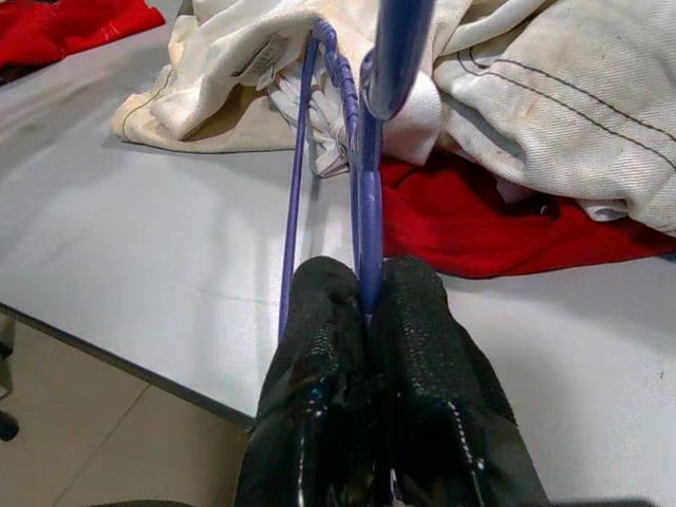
Can you tell if point (375, 195) is closer to the camera than point (385, 475)? -> no
What distance is point (561, 351) from the camera at? -> 13.7 cm from the camera.
Depth of point (40, 315) from the viewer? -> Somewhere near 21.7 cm.
How far would I have to move to get from point (561, 351) to point (385, 475) in a straight line? -> Best guess: 9.5 cm.
